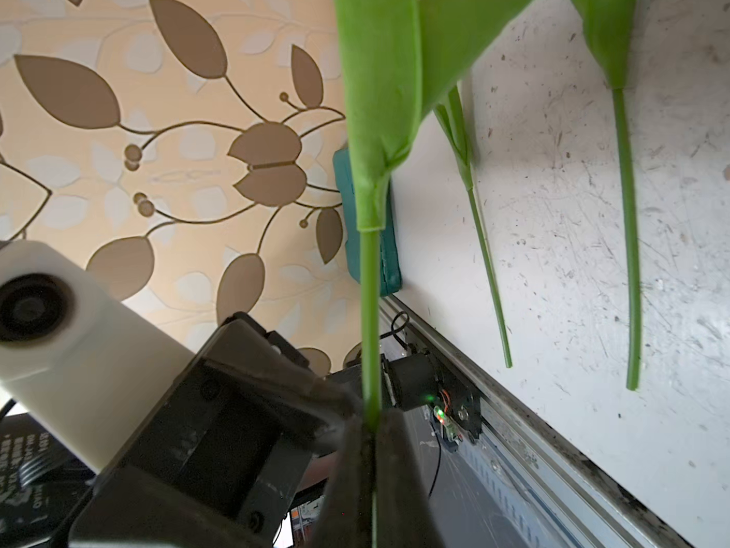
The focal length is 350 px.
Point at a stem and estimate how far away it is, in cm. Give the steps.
Pixel: (618, 92)
Opposite edges: (621, 89), (636, 389)
Size in pixels = √((636 - 621)² + (389 - 89)²) = 300 px
Real size ≈ 16.2 cm
Distance = focal length × real size / size in pixels = 350 × 16.2 / 300 = 18.9 cm
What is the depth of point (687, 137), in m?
0.163
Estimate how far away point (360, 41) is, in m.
0.092
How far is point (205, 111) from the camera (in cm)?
64.1
